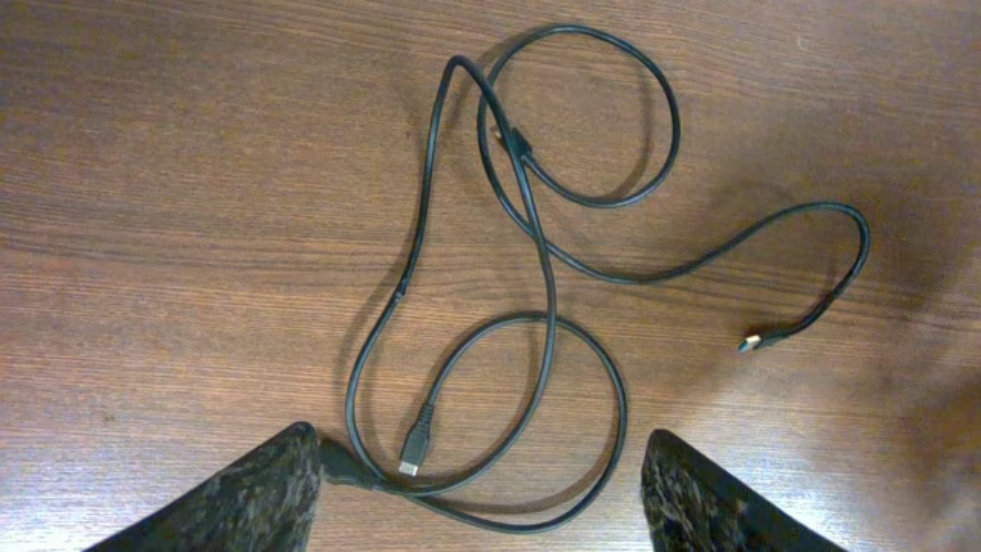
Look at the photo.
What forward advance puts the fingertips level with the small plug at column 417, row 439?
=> 17.3 cm
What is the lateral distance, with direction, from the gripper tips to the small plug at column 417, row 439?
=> 4.8 cm left
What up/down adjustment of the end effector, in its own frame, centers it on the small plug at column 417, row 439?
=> 16.5 cm down
